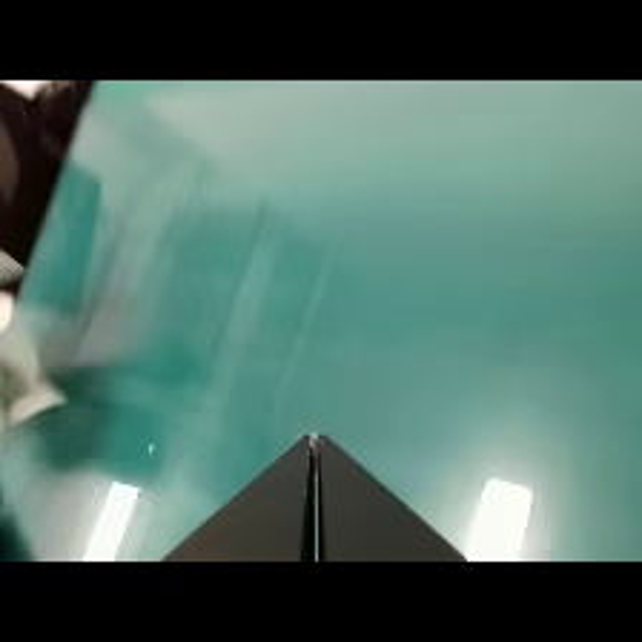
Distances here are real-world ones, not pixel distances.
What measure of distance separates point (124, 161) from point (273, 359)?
0.416m

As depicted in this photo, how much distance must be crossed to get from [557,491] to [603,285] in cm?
14.8

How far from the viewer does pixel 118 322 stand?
0.782 metres

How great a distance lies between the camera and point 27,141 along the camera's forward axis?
4.766ft

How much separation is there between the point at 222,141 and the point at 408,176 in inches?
10.52

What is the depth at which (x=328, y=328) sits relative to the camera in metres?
0.597

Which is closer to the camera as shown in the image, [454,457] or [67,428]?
[454,457]

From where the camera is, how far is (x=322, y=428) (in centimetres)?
56.9

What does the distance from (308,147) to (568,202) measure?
0.919 feet

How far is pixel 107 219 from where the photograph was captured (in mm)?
860

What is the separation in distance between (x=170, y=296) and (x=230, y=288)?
8.9cm

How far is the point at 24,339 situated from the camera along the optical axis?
2.941 ft

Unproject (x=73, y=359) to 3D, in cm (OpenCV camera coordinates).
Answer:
(-25.4, 0.4, 81.5)

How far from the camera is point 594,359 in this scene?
0.454m

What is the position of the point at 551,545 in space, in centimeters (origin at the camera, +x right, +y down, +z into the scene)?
(18.2, 12.6, 43.8)

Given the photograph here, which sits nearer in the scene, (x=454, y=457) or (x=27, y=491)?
(x=454, y=457)

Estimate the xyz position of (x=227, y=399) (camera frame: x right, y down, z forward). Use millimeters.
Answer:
(-49, 42, 644)

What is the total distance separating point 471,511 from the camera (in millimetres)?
475

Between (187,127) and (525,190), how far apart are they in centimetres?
45.3

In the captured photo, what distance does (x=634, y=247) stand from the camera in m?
0.458
